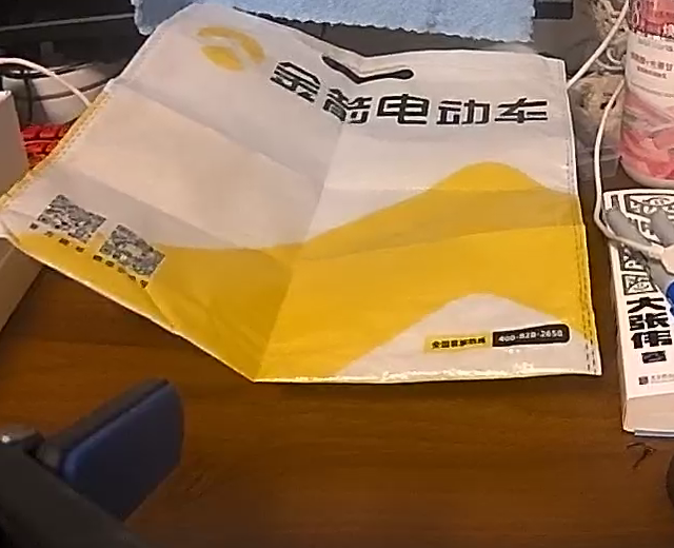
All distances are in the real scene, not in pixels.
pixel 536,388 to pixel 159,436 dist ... 26.4 cm
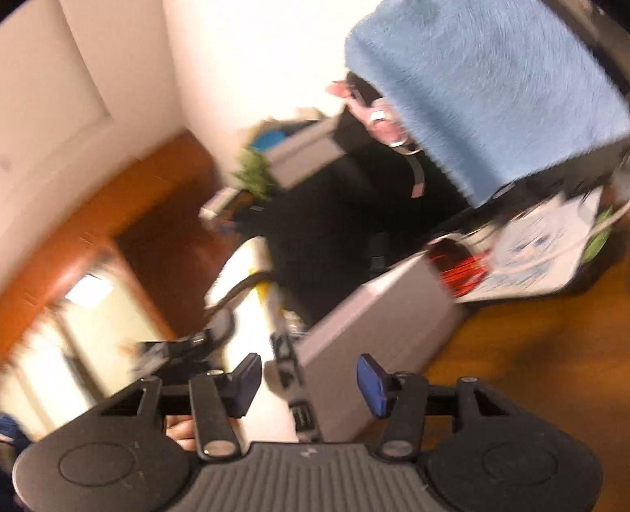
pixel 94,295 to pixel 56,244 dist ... 55.2 cm
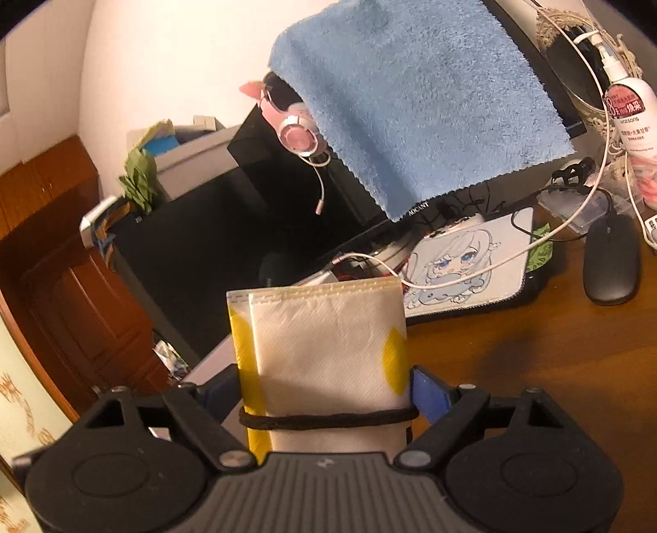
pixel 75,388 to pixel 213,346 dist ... 192.9 cm
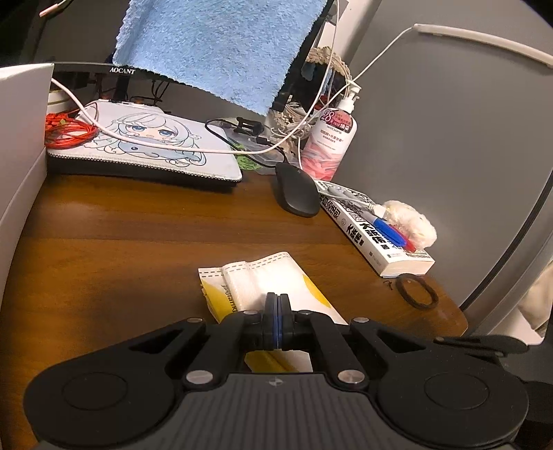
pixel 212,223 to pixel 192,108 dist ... 32.4 cm
